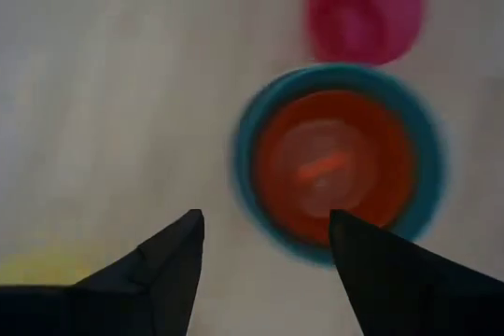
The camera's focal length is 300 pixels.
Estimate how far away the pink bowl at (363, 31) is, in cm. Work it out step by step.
Physical span: about 12.3 cm
Opposite edges: (310, 32), (418, 32)
Span in the image = 418 - 310 = 108 px
Distance = focal length * physical span / span in the image = 300 * 12.3 / 108 = 34.2 cm
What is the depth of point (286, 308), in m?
0.32
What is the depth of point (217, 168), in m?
0.33
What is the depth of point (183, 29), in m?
0.33
